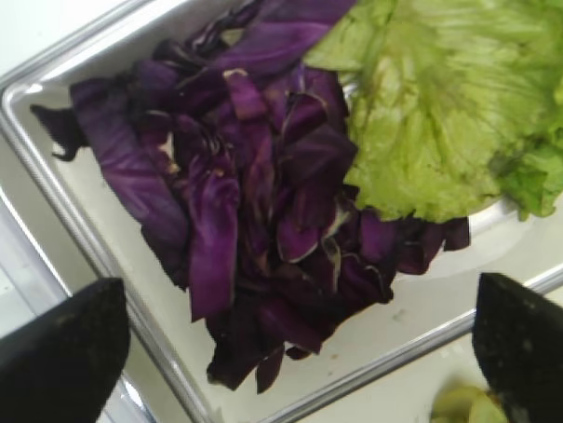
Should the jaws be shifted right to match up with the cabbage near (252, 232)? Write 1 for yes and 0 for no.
0

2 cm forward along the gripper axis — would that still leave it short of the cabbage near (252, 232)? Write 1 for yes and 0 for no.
1

